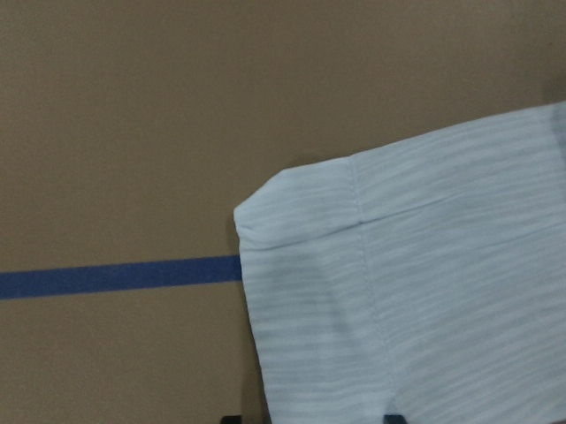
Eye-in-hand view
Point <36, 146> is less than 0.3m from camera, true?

yes

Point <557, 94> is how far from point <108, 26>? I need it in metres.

0.182m

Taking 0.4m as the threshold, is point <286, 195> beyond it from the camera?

no

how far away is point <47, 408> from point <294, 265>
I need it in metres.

0.106m

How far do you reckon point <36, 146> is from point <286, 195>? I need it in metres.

0.096m

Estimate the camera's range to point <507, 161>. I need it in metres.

0.165m

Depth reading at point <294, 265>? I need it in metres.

0.158m

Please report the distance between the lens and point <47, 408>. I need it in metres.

0.152m

